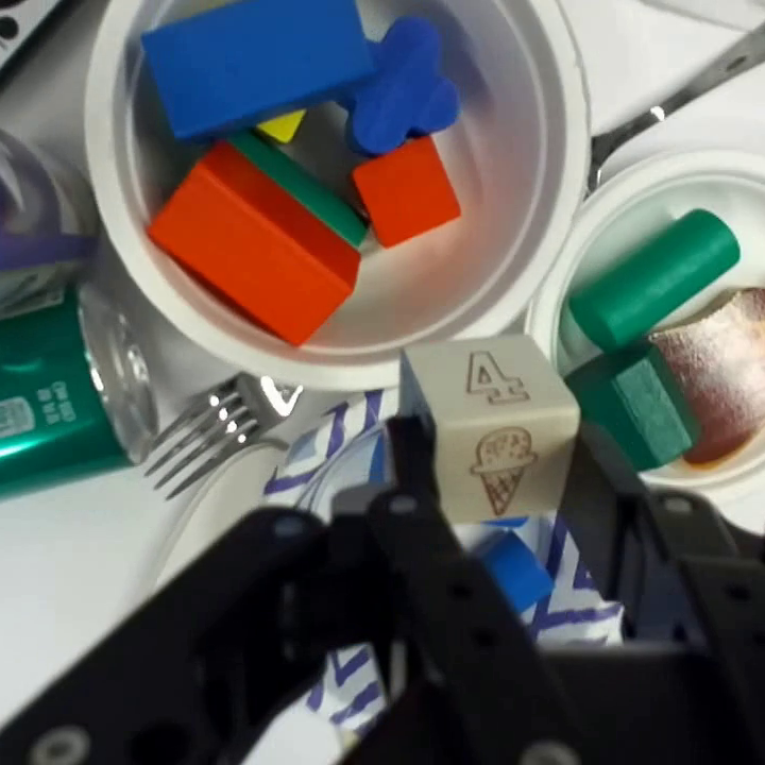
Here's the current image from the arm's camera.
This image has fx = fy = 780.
(1) If the plain pale wooden block seen at column 483, row 389 gets picked up only if it is not closer to the camera than the blue block seen at column 403, row 104, does the plain pale wooden block seen at column 483, row 389 get picked up?
Solution: No
(2) If the green cylinder seen at column 663, row 274 were moved slightly rightward in the frame, would it get farther from the plain pale wooden block seen at column 483, row 389 in the image?
Solution: Yes
